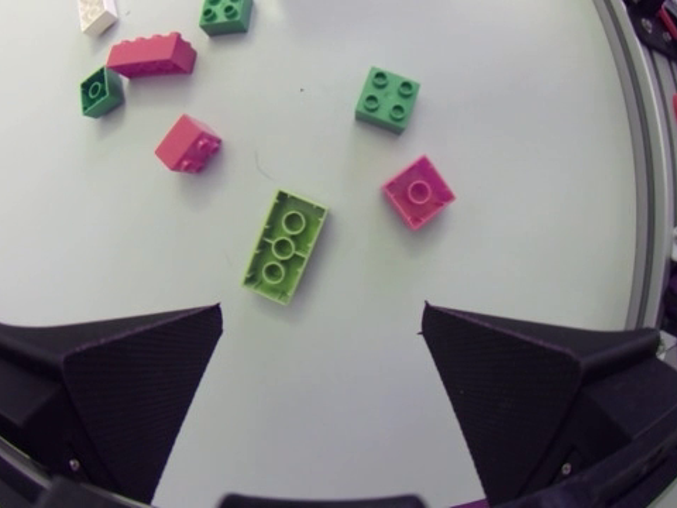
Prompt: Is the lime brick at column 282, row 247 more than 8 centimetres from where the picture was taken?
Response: Yes.

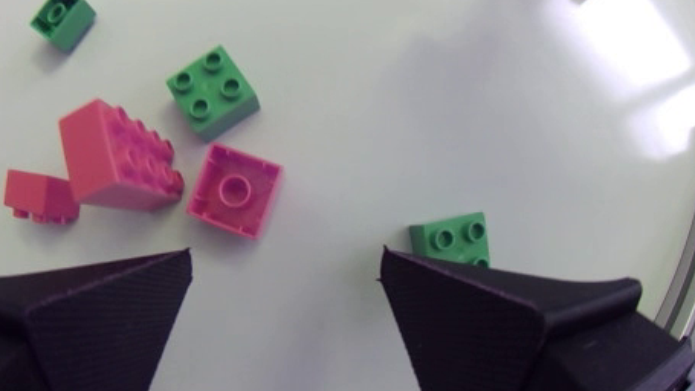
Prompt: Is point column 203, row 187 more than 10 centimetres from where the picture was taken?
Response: Yes.

